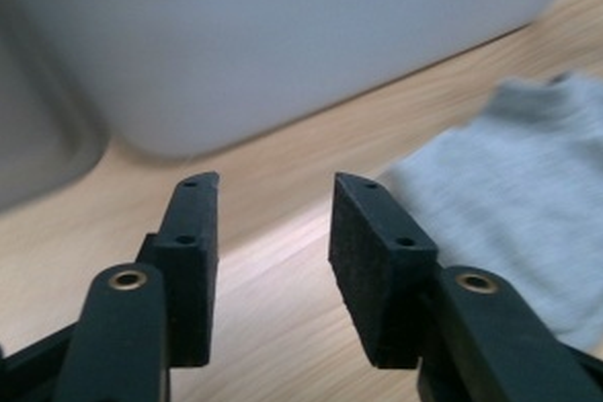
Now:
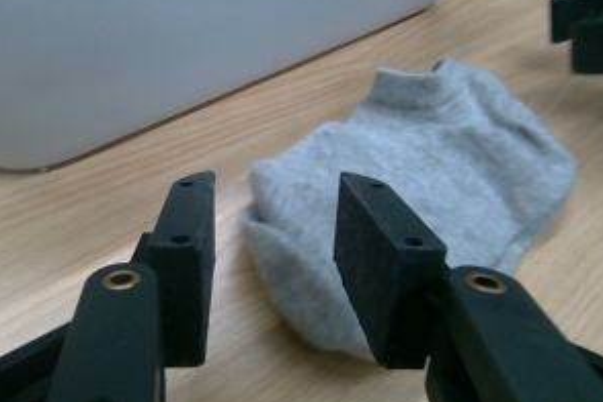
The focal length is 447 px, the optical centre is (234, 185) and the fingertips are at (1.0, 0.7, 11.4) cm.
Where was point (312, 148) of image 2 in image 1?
[436, 153]
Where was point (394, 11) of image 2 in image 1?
[498, 26]
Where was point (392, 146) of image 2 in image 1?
[516, 154]
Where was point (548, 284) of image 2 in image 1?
out of view
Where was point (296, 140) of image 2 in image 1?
[419, 144]
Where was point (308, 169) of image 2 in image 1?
[436, 172]
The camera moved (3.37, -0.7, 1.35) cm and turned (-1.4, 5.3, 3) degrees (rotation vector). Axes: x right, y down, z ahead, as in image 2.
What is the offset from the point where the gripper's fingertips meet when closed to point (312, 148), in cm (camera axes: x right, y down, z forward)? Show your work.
Same point in image 1: (436, 153)
Lens distortion: small
Corrected for the turn = (436, 153) rotated by (1.4, -5.3, -3) degrees = (386, 134)
Parallax in x = 386 − 312 = 74 px
Pixels from centre = 386 − 234 = 152 px
Depth = (focal length × move right − pixels from centre × move ahead) / parallax = (447 × 3.37 − 152 × 1.35) / 74 = (1506.39 − 205.2) / 74 = 1301.19 / 74 = 17.6 cm
Right of the camera = (x − centre x) × depth / focal length = (312 − 234) × 17.6 / 447 = 3.1 cm
Down from the camera = (y − centre y) × depth / focal length = (148 − 185) × 17.6 / 447 = -1.5 cm
Offset = (right, down, depth) − fingertips = (3.1, -1.5, 17.6) − (1.0, 0.7, 11.4) = (2.1, -2.2, 6.2) cm
Between the fingers? no
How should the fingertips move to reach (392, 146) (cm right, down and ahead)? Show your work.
Same point in image 1: (516, 154)
Lens distortion: small
Corrected for the turn = (516, 154) rotated by (1.4, -5.3, -3) degrees = (460, 132)
Parallax in x = 460 − 392 = 68 px
Pixels from centre = 460 − 234 = 226 px
Depth = (focal length × move right − pixels from centre × move ahead) / parallax = (447 × 3.37 − 226 × 1.35) / 68 = (1506.39 − 305.1) / 68 = 1201.29 / 68 = 17.7 cm
Right of the camera = (x − centre x) × depth / focal length = (392 − 234) × 17.7 / 447 = 6.3 cm
Down from the camera = (y − centre y) × depth / focal length = (146 − 185) × 17.7 / 447 = -1.5 cm
Offset = (right, down, depth) − fingertips = (6.3, -1.5, 17.7) − (1.0, 0.7, 11.4) = (5.3, -2.2, 6.3) cm
Between the fingers? no
